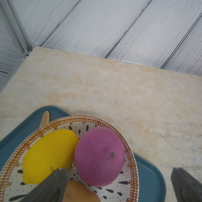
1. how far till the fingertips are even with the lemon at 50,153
About 2.2 in
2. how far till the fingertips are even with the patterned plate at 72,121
About 4.9 in
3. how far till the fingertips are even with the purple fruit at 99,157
About 1.8 in
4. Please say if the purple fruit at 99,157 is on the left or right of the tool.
Left
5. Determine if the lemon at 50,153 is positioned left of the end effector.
Yes
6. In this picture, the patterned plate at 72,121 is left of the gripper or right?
Left
